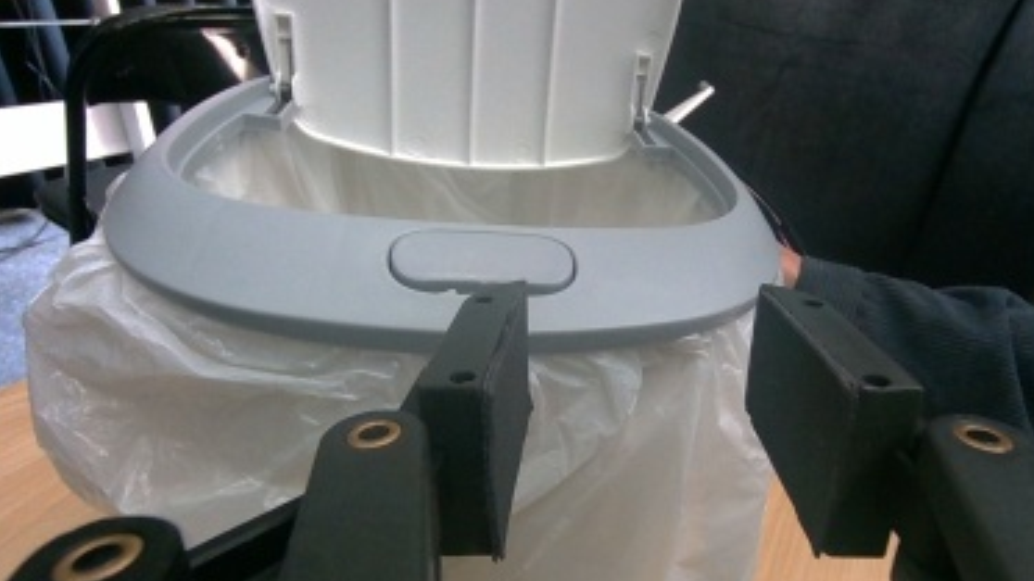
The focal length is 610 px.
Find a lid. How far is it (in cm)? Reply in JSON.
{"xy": [485, 73], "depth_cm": 25.3}
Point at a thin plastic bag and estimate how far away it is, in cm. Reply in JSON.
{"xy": [187, 404], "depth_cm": 12.6}
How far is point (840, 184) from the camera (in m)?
1.278
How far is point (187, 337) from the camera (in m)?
0.122
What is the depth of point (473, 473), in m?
0.076
